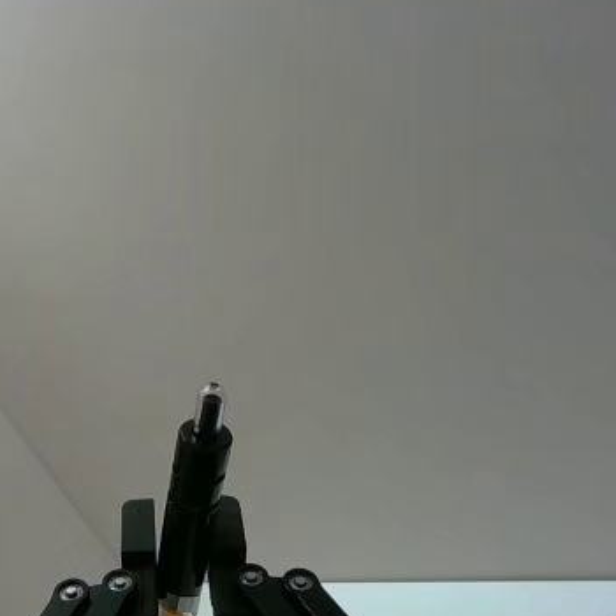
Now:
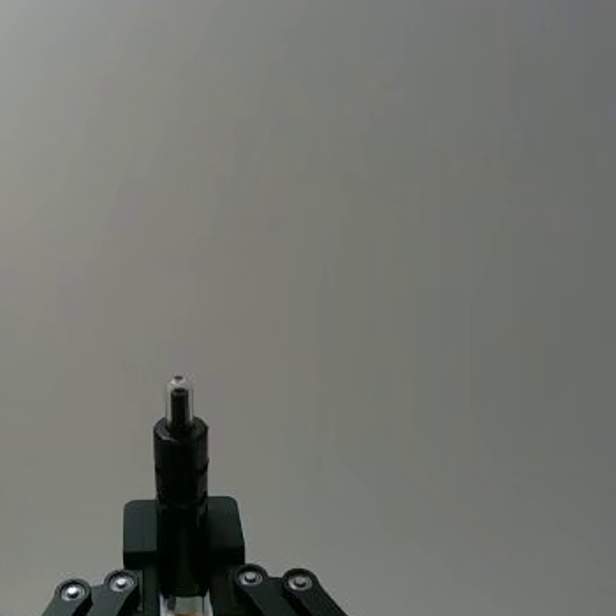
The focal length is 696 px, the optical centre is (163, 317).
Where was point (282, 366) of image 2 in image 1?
[407, 256]
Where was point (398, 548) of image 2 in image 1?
[588, 409]
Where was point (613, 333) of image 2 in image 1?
out of view
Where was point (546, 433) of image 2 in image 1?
out of view
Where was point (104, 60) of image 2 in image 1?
[140, 10]
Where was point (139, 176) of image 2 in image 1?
[208, 112]
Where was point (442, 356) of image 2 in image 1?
[579, 187]
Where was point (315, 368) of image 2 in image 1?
[443, 246]
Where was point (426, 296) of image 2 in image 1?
[543, 128]
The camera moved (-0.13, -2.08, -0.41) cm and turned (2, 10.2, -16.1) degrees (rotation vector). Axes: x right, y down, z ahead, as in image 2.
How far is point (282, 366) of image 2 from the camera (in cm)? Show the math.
Match in image 1: (407, 256)
Lens distortion: small
Corrected for the turn = (407, 256) rotated by (-2, -10.2, 16.1) degrees = (280, 332)
Shift in y = 332 - 366 = -34 px
Pixels from centre = 332 - 317 = 15 px
Depth = (focal length * move down - pixels from centre * move ahead) / shift = (696 * (-2.08) - 15 * (-0.41)) / (-34) = (-1447.68 - (-6.15)) / (-34) = -1441.53 / (-34) = 42.4 cm
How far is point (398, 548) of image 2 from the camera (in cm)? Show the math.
Match in image 1: (588, 409)
Lens distortion: small
Corrected for the turn = (588, 409) rotated by (-2, -10.2, 16.1) degrees = (396, 515)
Shift in y = 515 - 548 = -33 px
Pixels from centre = 515 - 317 = 198 px
Depth = (focal length * move down - pixels from centre * move ahead) / shift = (696 * (-2.08) - 198 * (-0.41)) / (-33) = (-1447.68 - (-81.18)) / (-33) = -1366.5 / (-33) = 41.4 cm
